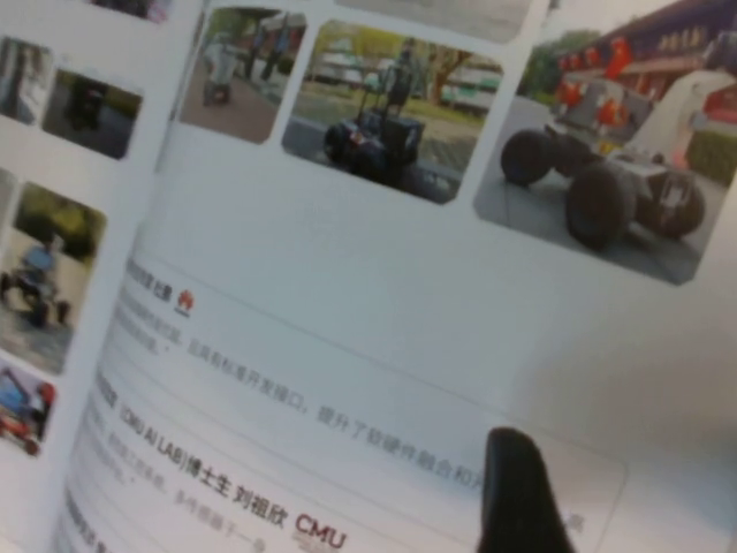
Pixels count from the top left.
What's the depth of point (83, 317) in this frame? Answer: 237 millimetres
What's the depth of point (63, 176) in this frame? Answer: 242 millimetres
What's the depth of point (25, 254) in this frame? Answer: 249 millimetres
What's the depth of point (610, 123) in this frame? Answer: 137 millimetres
